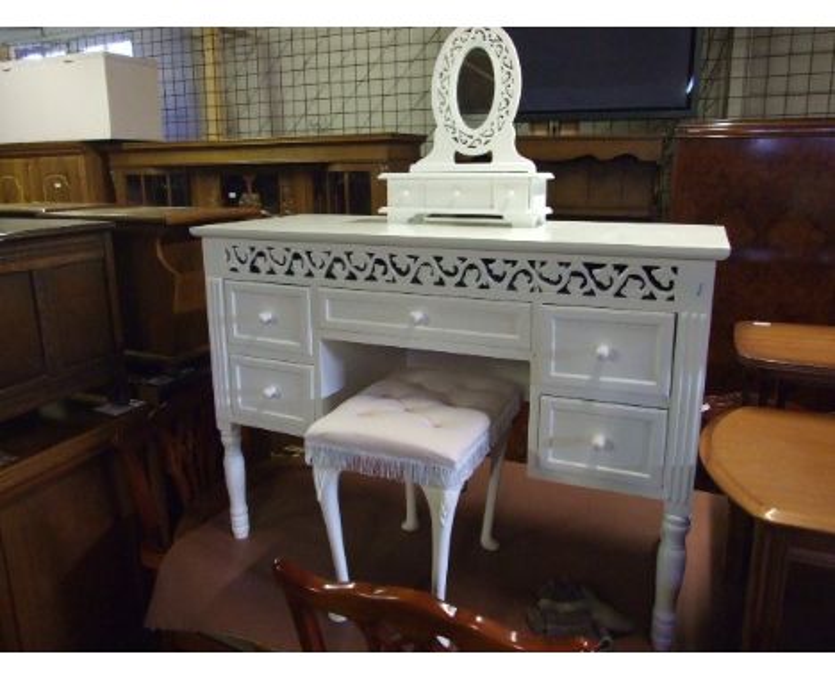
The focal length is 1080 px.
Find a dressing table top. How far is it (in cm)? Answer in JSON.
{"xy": [491, 237], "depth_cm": 245.0}
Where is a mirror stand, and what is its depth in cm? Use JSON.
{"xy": [491, 138], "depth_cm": 273.5}
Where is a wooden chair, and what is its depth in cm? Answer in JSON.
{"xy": [402, 619], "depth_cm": 176.2}
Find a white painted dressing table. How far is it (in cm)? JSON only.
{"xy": [493, 307], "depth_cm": 245.8}
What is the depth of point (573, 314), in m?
2.388
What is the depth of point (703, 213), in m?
3.539
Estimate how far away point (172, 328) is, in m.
3.157
